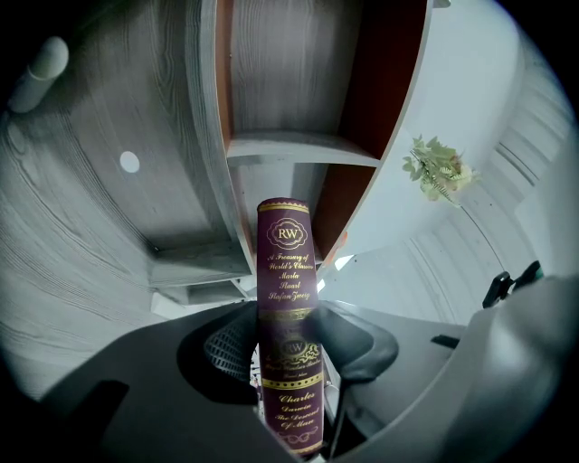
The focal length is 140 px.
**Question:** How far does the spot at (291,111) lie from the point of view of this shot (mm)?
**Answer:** It's 197 millimeters away.

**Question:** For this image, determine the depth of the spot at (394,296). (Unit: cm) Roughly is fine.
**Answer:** Roughly 173 centimeters from the viewpoint.

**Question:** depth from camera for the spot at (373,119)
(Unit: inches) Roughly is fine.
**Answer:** 6 inches, roughly.

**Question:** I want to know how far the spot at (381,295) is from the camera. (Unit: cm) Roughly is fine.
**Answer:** Depth: 200 centimeters.

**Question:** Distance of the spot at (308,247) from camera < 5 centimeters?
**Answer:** No.

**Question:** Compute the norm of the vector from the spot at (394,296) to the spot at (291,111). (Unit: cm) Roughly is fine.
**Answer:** About 256 centimeters.

